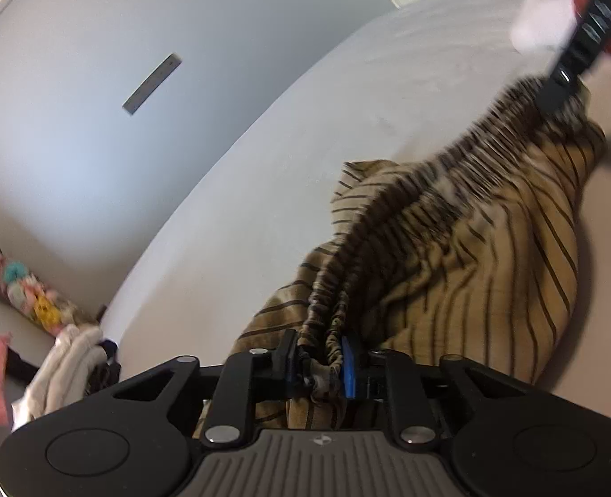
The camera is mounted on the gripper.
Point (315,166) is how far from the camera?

47.1 cm

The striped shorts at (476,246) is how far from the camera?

14.9 cm

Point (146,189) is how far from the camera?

182.2 cm

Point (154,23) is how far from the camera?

151.5 cm

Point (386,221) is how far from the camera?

18.2 cm

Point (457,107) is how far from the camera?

31.6 cm

